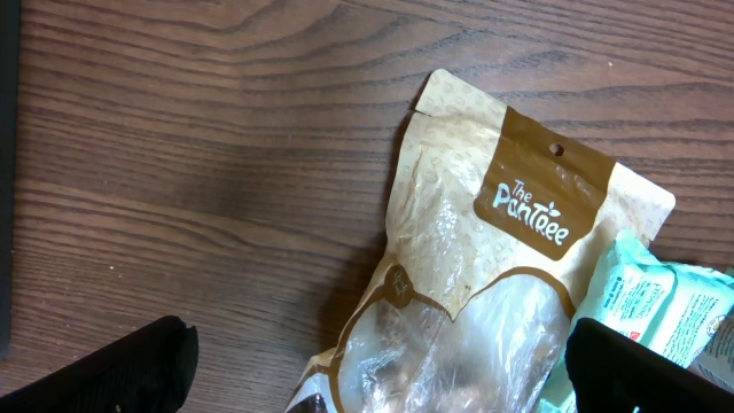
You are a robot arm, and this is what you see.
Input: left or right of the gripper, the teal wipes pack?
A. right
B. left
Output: A
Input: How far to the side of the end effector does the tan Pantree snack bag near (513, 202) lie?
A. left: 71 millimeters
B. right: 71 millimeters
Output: B
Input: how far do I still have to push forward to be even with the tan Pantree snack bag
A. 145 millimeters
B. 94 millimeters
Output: B
